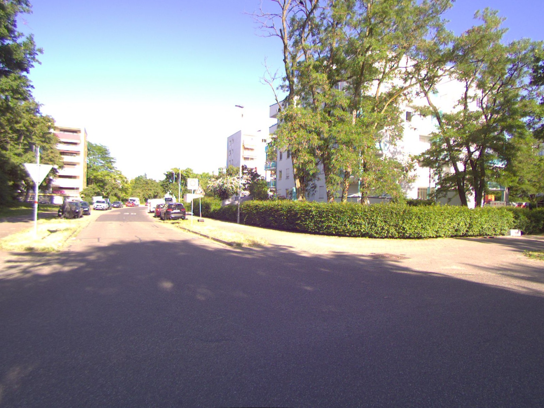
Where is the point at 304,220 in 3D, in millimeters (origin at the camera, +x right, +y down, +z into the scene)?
(1661, 825, 17565)

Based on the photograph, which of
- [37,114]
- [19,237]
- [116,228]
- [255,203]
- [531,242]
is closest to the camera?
[19,237]

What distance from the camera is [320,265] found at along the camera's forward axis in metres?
8.92

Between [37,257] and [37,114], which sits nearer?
[37,257]

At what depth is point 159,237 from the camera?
1430 cm

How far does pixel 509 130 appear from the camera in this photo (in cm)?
2451

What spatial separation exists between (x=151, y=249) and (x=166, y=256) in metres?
1.50

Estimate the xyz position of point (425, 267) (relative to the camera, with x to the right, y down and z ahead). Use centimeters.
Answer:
(422, 168, 937)

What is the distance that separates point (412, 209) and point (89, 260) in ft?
43.6

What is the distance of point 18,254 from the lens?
9.17 meters

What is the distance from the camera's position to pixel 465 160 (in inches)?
1091

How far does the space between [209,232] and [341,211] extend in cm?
650

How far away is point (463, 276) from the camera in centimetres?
796

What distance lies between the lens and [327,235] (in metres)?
15.7

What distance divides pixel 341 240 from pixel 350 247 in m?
1.98

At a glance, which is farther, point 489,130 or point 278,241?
point 489,130

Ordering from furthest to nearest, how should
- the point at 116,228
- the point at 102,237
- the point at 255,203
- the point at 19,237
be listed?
the point at 255,203 > the point at 116,228 > the point at 102,237 > the point at 19,237

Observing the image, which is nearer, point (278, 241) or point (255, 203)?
point (278, 241)

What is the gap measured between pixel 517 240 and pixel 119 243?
17205 mm

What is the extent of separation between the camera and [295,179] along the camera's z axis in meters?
23.3

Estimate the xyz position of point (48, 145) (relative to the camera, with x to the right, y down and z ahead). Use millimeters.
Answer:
(-26592, -6669, 38813)

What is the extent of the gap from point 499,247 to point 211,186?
139 feet

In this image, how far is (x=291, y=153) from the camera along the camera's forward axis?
2320 centimetres
